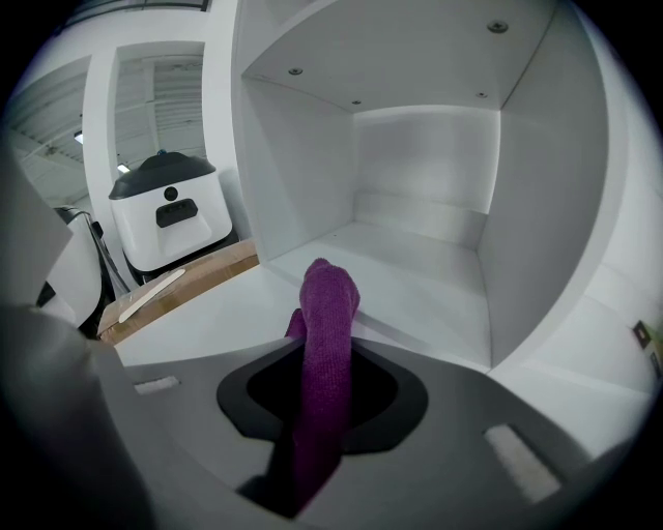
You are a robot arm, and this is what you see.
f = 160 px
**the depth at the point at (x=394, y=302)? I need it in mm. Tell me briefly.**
The depth of the point at (x=394, y=302) is 140 mm.

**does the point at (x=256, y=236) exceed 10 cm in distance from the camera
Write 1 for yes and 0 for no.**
1

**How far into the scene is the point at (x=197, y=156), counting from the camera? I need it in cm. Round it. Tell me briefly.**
The camera is separated from the point at (x=197, y=156) by 48 cm.

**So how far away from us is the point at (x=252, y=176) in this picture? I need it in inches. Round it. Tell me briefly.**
From where the picture was taken, the point at (x=252, y=176) is about 6 in away.

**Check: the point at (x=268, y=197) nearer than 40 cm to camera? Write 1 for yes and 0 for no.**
1

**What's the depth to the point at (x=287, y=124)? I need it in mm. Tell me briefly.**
From the lens, the point at (x=287, y=124) is about 157 mm away.

